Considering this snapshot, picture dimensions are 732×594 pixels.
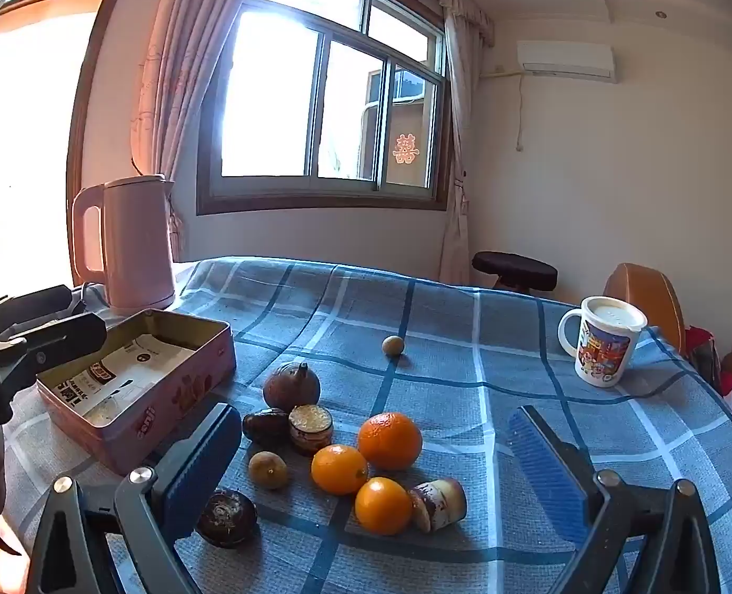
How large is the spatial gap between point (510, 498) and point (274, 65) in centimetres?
173.6

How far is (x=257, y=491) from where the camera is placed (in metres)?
0.189

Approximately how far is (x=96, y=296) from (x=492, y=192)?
2620mm

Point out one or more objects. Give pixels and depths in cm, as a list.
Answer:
- open pink rectangular tin [180, 393]: 24.7 cm

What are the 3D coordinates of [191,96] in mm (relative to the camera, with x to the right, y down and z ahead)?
(-620, -718, 861)

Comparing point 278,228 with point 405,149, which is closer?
point 278,228

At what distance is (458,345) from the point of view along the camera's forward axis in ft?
1.407

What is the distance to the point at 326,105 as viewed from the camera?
1.528 m

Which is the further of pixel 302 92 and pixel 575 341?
pixel 302 92

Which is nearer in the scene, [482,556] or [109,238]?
[482,556]

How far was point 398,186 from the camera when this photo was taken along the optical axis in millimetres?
2087

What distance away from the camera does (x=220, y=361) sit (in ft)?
1.023

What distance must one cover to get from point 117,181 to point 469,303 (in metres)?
0.592

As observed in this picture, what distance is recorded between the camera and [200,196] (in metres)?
1.133

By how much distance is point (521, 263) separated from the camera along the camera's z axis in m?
1.996

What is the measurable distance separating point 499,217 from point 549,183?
511mm

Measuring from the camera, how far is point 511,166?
224.3cm

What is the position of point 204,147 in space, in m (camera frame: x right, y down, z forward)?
(-0.646, -0.606, 1.084)
